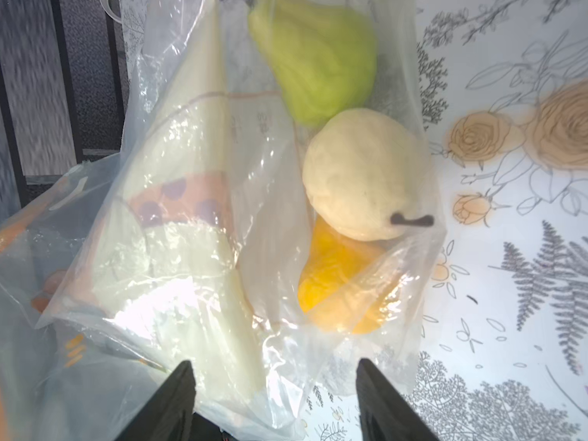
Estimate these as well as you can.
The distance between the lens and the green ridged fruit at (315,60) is 15.4 cm.
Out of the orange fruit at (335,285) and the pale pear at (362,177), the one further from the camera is the orange fruit.
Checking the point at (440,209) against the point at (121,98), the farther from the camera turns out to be the point at (121,98).
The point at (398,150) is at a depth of 14.1 cm.
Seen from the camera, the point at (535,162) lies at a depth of 15.2 cm.
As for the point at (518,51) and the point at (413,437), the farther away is the point at (518,51).
